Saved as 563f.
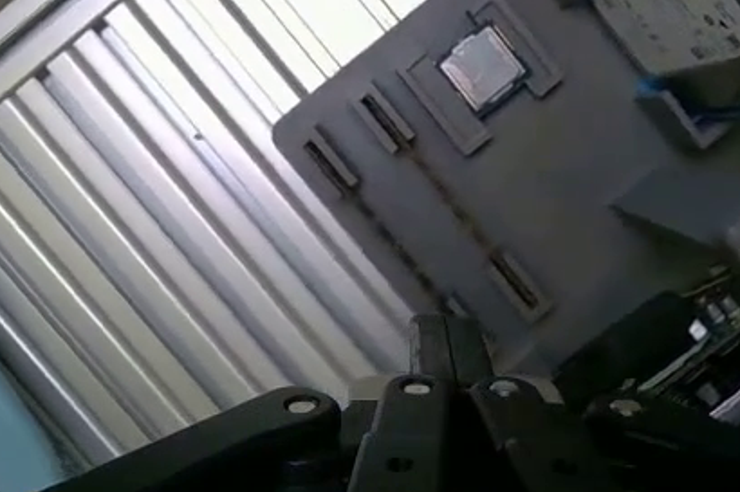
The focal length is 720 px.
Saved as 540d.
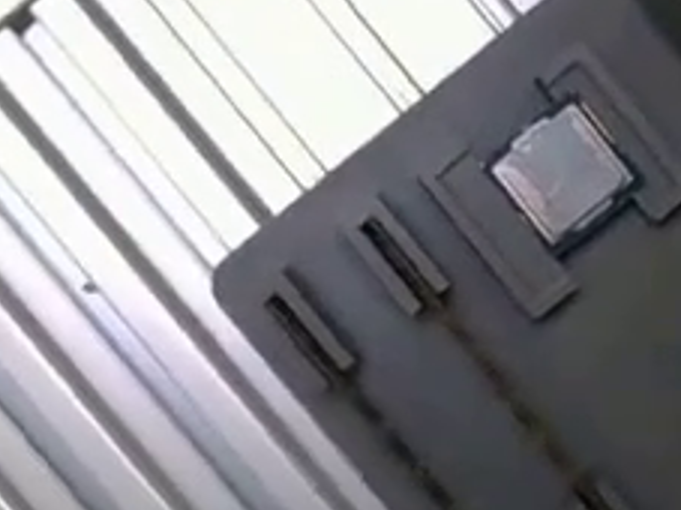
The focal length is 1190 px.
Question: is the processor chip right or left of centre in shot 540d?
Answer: right

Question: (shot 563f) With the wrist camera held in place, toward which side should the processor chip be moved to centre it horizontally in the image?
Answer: left

